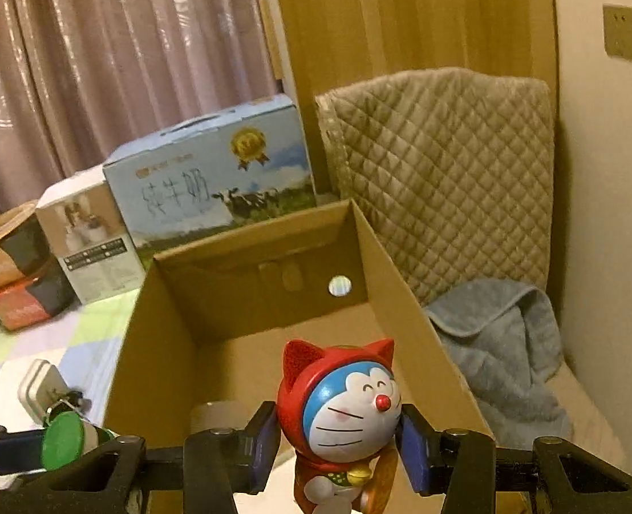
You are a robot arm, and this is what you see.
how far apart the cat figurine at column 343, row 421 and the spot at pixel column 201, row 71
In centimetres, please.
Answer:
146.4 cm.
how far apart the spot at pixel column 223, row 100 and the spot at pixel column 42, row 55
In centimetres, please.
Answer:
72.0 cm.
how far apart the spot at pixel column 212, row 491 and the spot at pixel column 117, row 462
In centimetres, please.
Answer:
2.5 cm.
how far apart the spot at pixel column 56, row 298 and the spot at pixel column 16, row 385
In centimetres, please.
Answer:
16.6 cm.
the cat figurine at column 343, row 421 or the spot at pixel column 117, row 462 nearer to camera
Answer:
The spot at pixel column 117, row 462.
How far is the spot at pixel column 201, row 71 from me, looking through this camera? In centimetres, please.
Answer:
134.2 cm.
